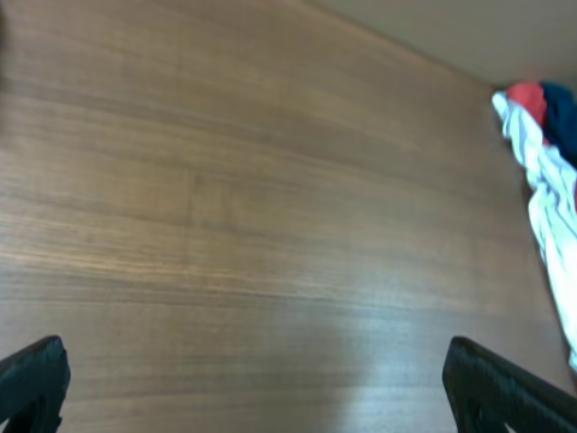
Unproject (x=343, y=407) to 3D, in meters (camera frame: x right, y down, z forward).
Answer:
(0.048, 0.169, 0.348)

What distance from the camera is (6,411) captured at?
0.069 m

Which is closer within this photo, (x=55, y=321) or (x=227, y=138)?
(x=55, y=321)

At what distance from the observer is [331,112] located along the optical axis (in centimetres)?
46.6

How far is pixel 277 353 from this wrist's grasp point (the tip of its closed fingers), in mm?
251

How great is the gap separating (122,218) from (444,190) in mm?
407

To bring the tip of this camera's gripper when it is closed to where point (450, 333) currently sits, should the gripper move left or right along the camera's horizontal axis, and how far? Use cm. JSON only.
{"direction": "right", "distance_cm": 18.8}

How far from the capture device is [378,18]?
547mm

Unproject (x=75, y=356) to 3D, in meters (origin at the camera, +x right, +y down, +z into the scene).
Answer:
(-0.146, 0.096, 0.255)

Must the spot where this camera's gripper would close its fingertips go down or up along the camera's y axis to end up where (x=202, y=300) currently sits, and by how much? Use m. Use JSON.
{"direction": "down", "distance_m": 0.034}

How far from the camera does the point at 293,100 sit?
0.441m

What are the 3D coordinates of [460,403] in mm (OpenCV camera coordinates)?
(39, 42, 91)

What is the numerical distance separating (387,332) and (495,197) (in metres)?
0.307

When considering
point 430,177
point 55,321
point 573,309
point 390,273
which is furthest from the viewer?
point 573,309

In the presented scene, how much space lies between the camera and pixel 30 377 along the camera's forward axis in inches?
2.99

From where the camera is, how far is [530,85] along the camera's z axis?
683 millimetres

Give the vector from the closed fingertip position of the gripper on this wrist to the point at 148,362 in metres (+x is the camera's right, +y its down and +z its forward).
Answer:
(-0.095, 0.073, 0.183)

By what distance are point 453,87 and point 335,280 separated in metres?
0.414

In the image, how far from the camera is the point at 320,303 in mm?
371

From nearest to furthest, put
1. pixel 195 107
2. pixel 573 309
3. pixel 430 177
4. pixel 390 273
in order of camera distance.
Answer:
pixel 195 107
pixel 390 273
pixel 430 177
pixel 573 309

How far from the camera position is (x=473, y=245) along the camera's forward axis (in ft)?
1.706

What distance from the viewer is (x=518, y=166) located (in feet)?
2.132

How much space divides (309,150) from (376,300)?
0.565 feet

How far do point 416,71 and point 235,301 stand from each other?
1.480 ft
